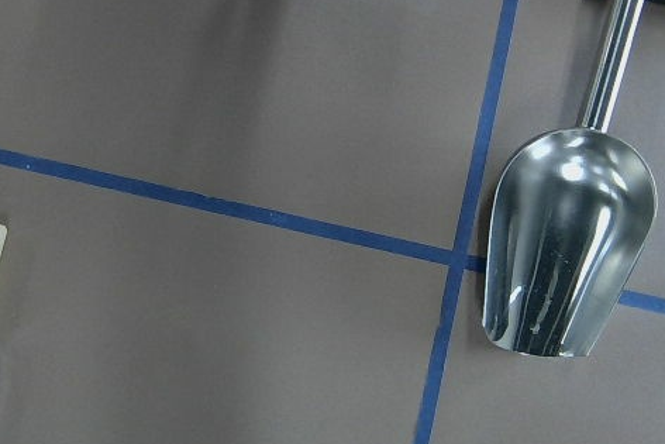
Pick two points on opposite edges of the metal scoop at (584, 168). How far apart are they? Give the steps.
Real size ≈ 8.5 cm
Opposite edges: (526, 145), (655, 198)
Size in the image = √((655 − 526)² + (198 − 145)²) = 139 px
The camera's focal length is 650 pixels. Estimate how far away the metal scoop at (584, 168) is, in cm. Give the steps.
Depth = focal length × real size / size in the image = 650 × 8.5 / 139 = 39.7 cm
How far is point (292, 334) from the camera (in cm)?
42.2
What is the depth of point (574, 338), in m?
0.410
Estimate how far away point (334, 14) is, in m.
0.441
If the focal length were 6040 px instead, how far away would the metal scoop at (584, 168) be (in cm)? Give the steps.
Depth = focal length × real size / size in the image = 6040 × 8.5 / 139 = 369.4 cm
